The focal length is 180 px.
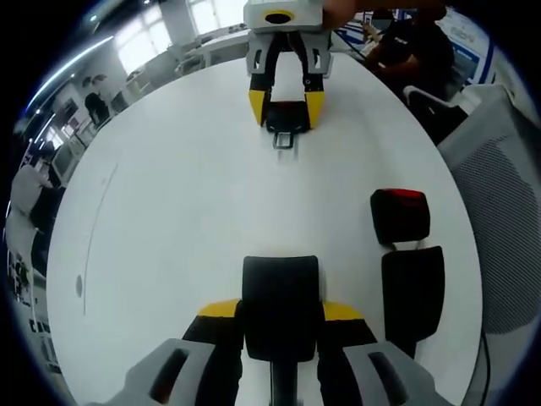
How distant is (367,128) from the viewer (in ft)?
0.651

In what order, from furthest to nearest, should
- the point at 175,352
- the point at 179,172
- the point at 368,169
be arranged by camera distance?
the point at 179,172 > the point at 368,169 > the point at 175,352

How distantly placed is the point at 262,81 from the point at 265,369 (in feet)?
0.958

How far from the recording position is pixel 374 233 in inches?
5.58

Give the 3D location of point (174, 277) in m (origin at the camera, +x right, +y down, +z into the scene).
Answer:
(-0.099, 0.059, 0.143)

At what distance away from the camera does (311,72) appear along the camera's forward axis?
5.93 inches

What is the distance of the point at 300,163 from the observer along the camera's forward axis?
0.594 feet

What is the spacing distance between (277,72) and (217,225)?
1.228 feet

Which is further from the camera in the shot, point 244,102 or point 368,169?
point 244,102

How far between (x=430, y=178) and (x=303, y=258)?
191mm

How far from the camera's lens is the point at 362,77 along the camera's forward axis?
0.928 feet

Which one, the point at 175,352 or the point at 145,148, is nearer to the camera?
the point at 175,352

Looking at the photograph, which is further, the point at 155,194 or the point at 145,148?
the point at 145,148

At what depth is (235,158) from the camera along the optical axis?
0.639ft

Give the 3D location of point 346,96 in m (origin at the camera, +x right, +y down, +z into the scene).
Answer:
(0.116, -0.204, 0.240)

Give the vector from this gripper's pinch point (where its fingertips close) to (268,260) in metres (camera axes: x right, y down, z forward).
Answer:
(-0.010, -0.029, 0.002)

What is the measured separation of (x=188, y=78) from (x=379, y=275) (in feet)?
2.339

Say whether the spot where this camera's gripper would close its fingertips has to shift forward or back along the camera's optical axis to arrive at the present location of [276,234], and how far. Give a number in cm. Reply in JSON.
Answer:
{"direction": "forward", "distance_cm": 3.5}

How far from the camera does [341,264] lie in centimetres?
13.4

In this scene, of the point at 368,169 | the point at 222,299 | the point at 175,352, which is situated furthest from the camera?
the point at 368,169

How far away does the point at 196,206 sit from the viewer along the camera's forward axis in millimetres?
172

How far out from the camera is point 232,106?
0.253 metres

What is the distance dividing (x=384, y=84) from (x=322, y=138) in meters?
0.286

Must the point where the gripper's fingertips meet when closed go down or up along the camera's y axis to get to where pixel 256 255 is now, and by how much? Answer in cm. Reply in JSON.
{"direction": "up", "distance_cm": 2.5}

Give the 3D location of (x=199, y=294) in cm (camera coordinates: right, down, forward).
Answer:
(-6.8, 6.9, 13.5)

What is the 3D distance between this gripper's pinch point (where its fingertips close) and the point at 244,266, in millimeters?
36

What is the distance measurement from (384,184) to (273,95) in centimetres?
23.2
